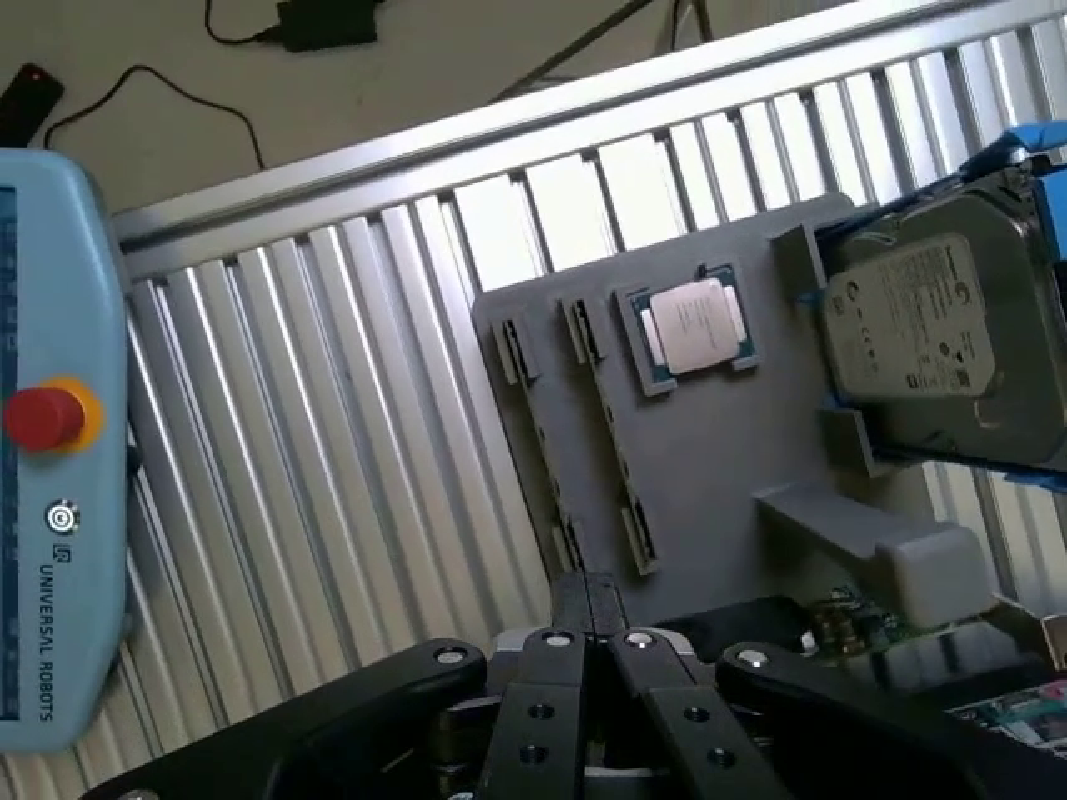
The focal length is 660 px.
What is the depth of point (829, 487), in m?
0.35
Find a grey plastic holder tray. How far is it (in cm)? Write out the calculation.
Location: (642, 470)
Edges: (521, 473), (826, 386)
Size in pixels = sqrt((826 - 521)**2 + (473 - 386)**2) = 317 px
True size ~ 16.9 cm
Depth = focal length * true size / size in pixels = 660 * 16.9 / 317 = 35.2 cm
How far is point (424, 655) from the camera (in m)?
0.10
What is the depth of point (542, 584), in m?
0.36
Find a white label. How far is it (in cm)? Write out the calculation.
Location: (906, 312)
Edges: (891, 251), (920, 395)
Size in pixels = sqrt((920 - 891)**2 + (395 - 251)**2) = 147 px
True size ~ 6.1 cm
Depth = focal length * true size / size in pixels = 660 * 6.1 / 147 = 27.4 cm
